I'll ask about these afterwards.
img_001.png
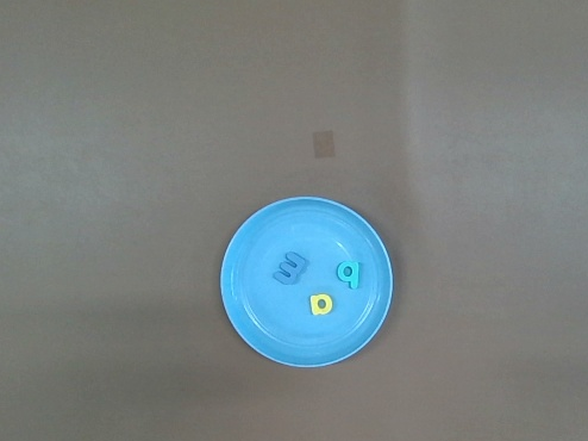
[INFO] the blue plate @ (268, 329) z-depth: 554 millimetres
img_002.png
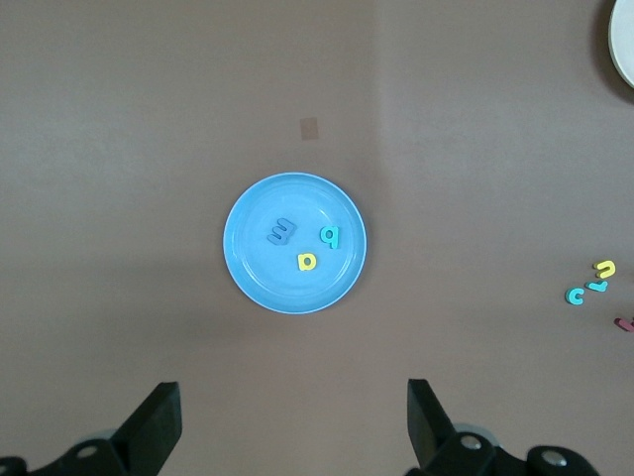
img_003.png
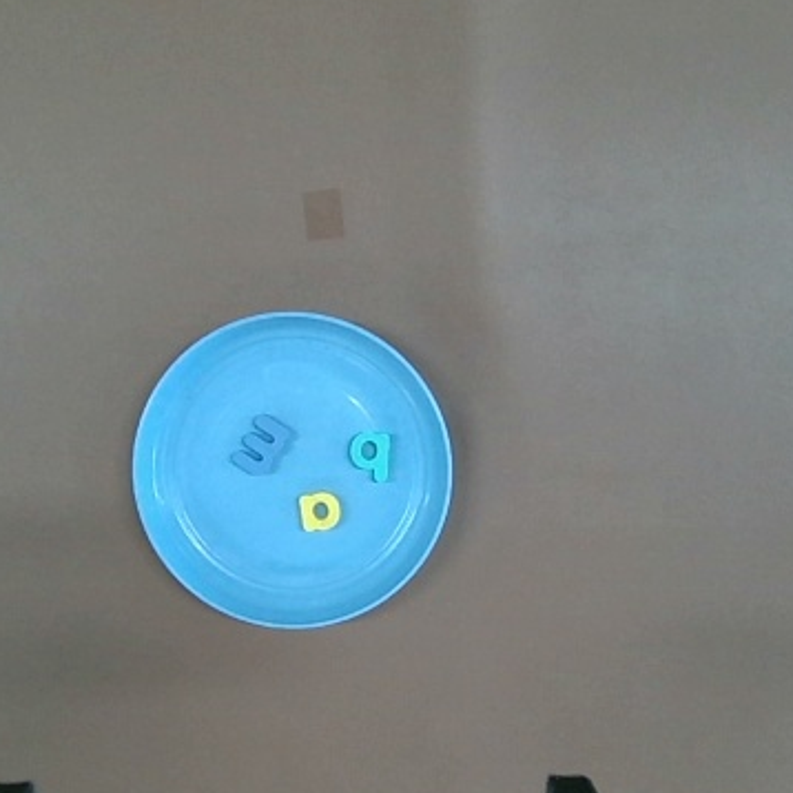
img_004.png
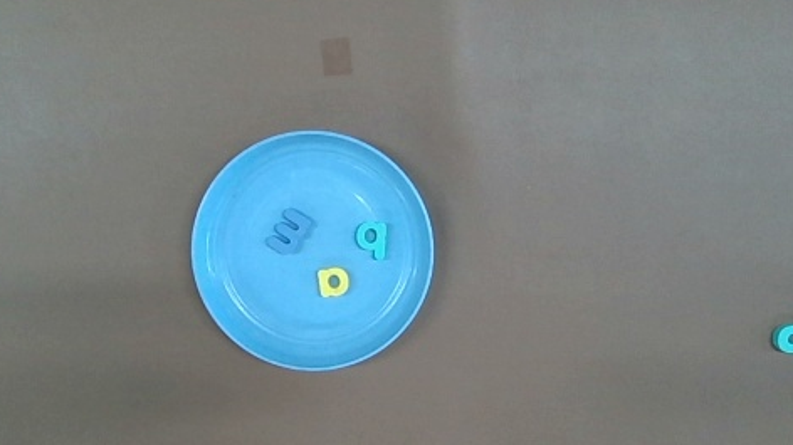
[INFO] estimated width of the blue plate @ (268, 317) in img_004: 200 millimetres
